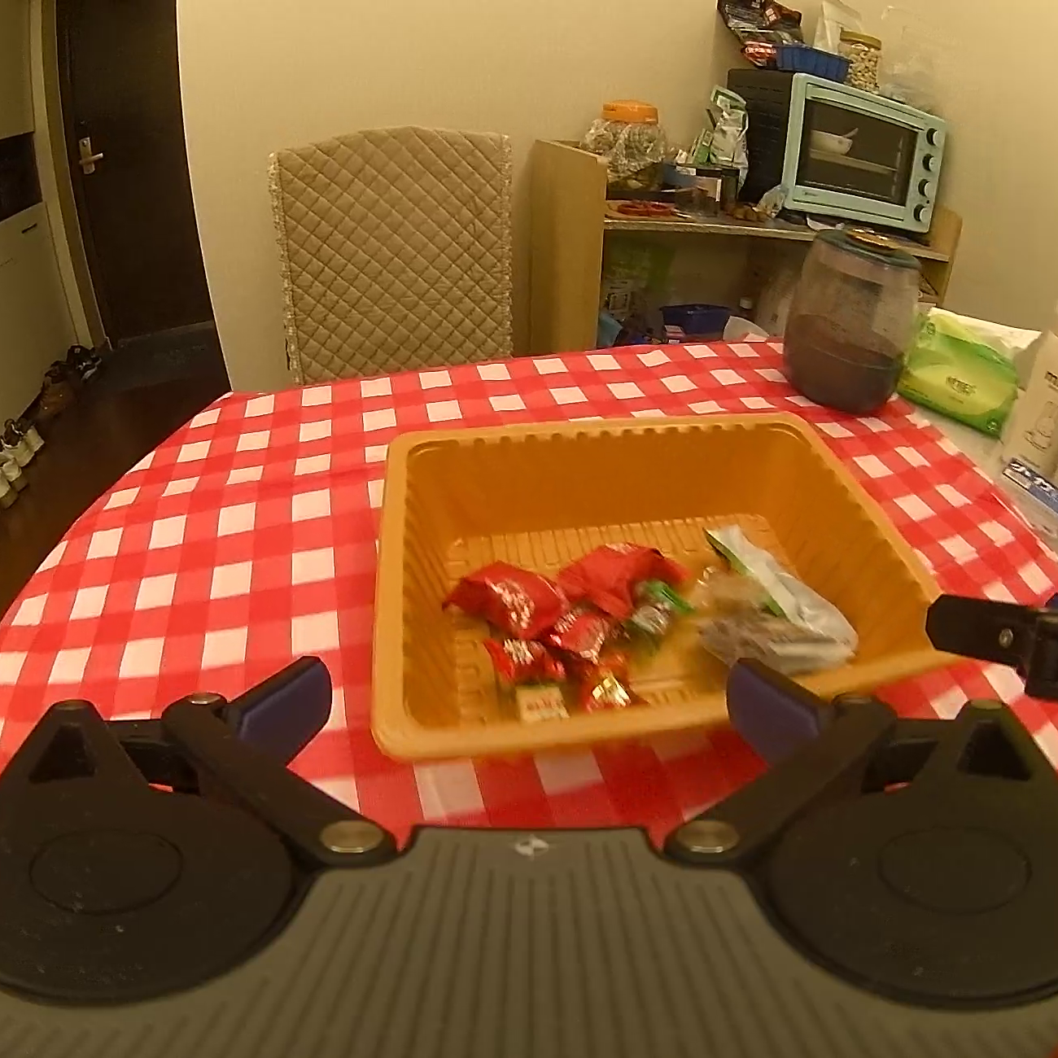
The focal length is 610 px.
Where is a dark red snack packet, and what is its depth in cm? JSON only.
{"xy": [521, 601], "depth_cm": 30.4}
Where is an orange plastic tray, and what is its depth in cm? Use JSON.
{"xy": [530, 497], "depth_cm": 38.0}
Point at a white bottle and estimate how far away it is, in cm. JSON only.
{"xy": [1045, 427], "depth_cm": 41.9}
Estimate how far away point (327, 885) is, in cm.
5.0
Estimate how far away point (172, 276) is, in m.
2.41
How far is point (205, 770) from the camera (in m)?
0.07
